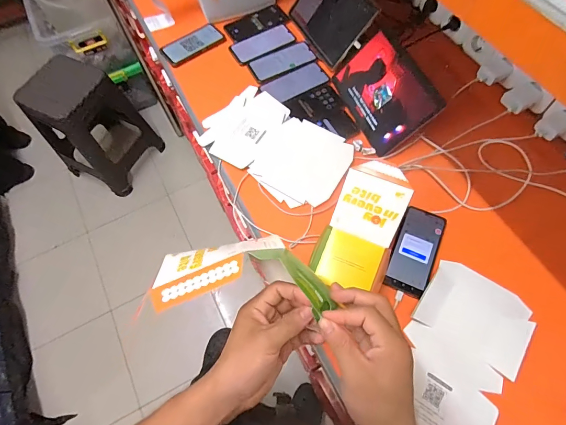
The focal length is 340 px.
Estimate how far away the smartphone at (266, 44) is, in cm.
91.4
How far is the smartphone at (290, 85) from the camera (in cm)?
84.0
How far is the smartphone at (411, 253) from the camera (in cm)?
64.3
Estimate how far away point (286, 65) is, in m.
0.873
